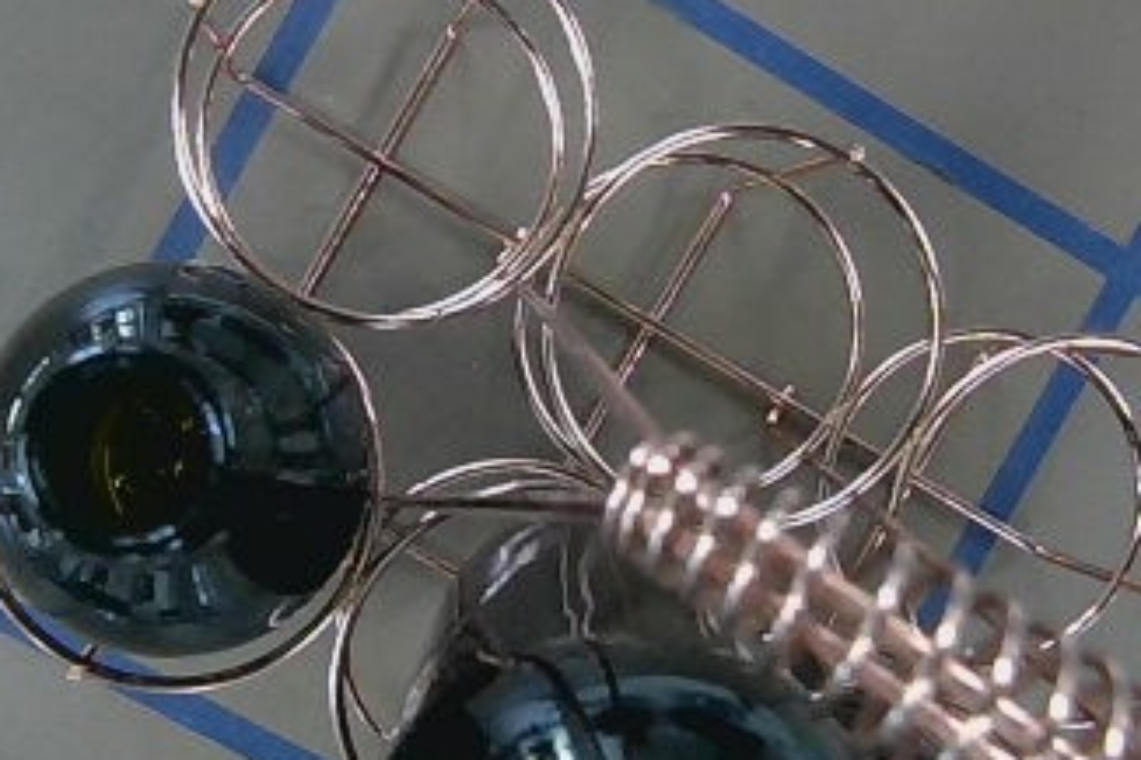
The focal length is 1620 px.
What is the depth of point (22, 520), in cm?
27.9
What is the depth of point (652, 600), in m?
0.24
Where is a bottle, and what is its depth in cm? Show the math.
Position in the image: (173, 453)
Edge pixels: (87, 647), (256, 286)
Span in pixels = √((256 - 87)² + (647 - 286)²) = 399 px
Actual span ≈ 7.2 cm
Depth = focal length × actual span / span in pixels = 1620 × 7.2 / 399 = 29.2 cm
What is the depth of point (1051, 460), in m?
0.47
